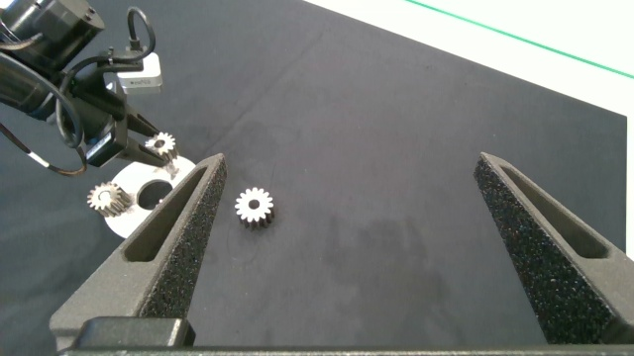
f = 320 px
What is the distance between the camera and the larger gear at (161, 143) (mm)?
Roughly 438mm from the viewpoint.
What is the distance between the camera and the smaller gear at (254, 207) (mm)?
Roughly 446mm from the viewpoint.
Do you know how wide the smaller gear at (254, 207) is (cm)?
Probably around 4.8cm.
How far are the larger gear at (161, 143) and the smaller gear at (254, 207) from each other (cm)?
About 15.3cm apart.
